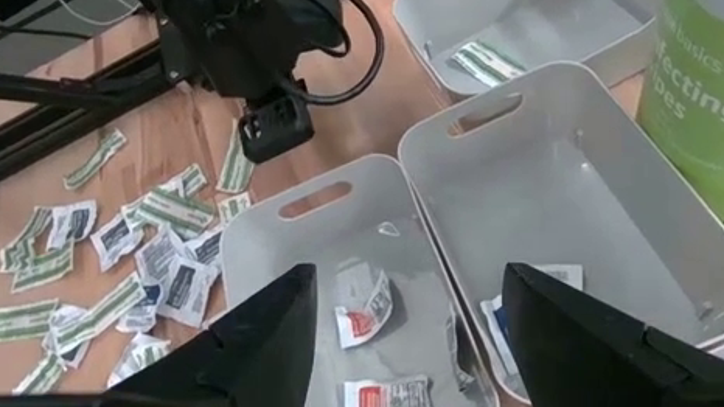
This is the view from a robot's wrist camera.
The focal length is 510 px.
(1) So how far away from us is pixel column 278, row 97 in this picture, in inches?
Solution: 15.4 inches.
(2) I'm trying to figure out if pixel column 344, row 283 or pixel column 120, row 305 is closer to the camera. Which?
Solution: Pixel column 344, row 283.
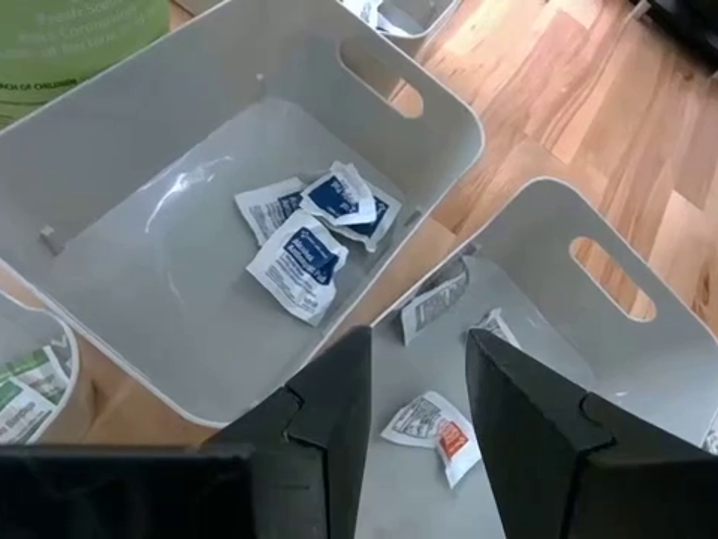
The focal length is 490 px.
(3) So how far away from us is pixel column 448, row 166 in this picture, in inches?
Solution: 10.3 inches.
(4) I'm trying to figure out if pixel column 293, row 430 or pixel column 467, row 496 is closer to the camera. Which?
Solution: Pixel column 293, row 430.
